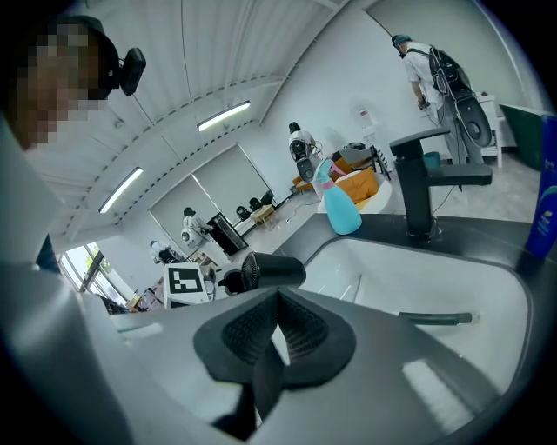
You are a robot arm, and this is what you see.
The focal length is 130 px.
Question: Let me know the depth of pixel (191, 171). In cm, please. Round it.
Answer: Roughly 342 centimetres.

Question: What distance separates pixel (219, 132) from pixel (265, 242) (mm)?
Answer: Roughly 3411 millimetres.

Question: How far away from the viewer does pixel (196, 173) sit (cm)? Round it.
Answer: Roughly 358 centimetres.

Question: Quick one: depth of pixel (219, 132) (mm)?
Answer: Roughly 3219 millimetres.

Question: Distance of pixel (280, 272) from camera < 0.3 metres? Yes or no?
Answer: Yes.

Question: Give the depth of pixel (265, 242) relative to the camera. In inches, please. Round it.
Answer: Roughly 107 inches.

